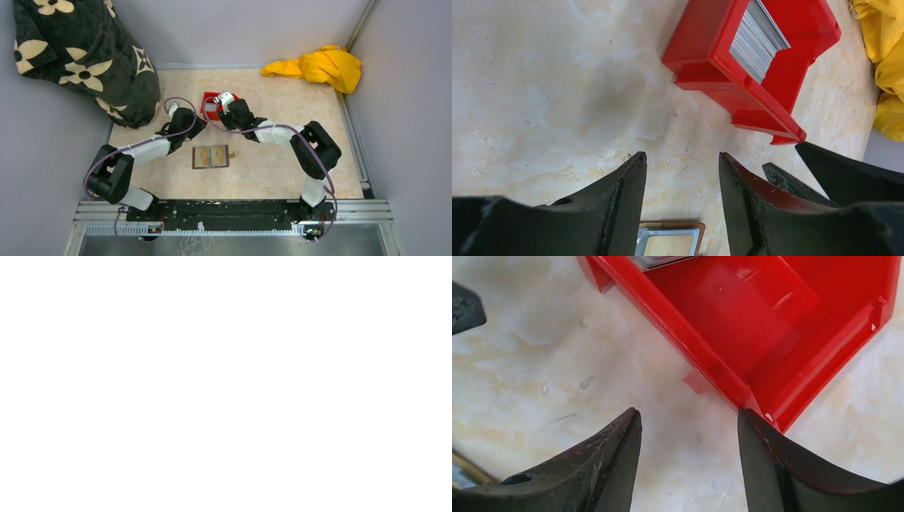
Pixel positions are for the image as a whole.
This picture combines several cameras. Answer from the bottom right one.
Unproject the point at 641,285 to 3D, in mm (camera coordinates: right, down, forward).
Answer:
(-15, -43, 146)

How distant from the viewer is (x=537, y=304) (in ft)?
0.706

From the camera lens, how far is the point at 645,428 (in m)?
0.215

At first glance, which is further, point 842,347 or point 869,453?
point 869,453

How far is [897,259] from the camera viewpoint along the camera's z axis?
16.2 centimetres

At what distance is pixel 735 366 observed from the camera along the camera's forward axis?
8.66 inches

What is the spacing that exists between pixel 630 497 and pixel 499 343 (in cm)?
14.1

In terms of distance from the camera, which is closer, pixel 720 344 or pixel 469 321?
pixel 469 321

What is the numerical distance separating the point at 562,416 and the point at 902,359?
236 mm

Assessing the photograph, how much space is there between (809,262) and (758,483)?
0.162 metres

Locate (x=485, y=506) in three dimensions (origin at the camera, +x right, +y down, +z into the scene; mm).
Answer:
(-24, 15, 45)

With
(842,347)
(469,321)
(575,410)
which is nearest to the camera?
(469,321)

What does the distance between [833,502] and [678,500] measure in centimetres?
17.5

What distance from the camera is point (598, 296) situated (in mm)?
218

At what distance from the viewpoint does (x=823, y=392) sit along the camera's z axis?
0.224 m

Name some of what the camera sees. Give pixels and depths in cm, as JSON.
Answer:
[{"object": "red bin", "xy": [805, 320], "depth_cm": 22.4}]

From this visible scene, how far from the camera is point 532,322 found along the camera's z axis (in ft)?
0.703

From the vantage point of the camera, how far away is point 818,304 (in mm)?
225
